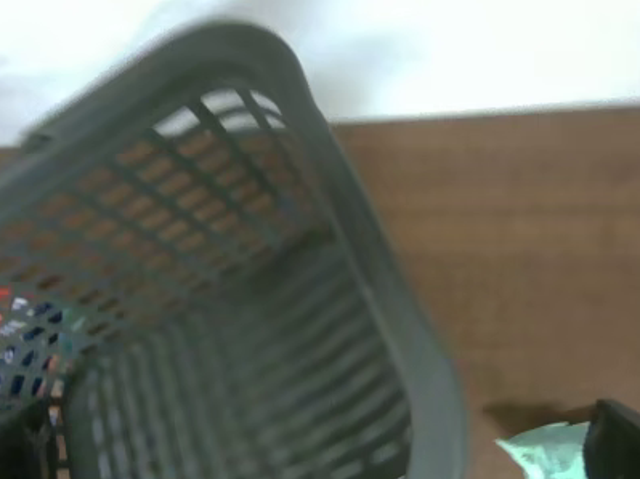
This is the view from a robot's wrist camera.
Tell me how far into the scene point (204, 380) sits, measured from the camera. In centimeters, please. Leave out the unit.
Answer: 51.8
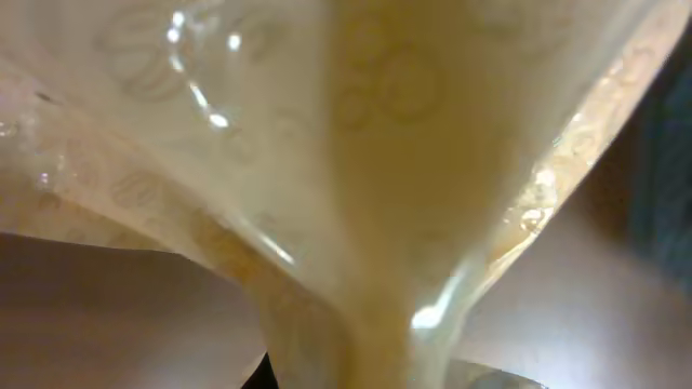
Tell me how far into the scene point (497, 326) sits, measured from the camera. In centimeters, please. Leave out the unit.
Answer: 34.5
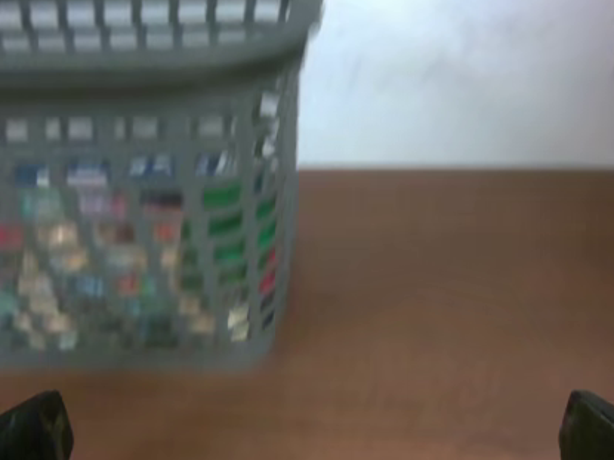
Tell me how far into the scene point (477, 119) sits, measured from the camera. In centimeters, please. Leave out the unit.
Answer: 62.8
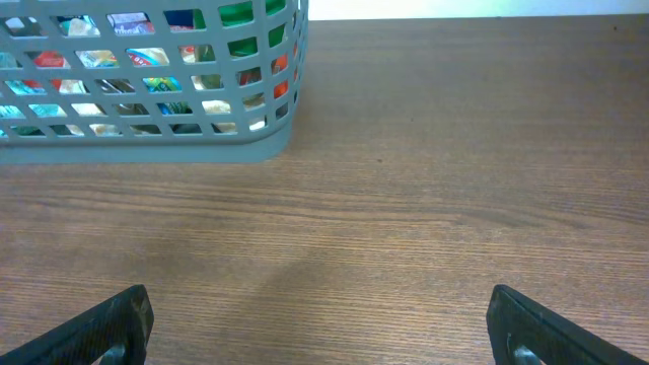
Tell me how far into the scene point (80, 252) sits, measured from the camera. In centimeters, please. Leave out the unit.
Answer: 26.6
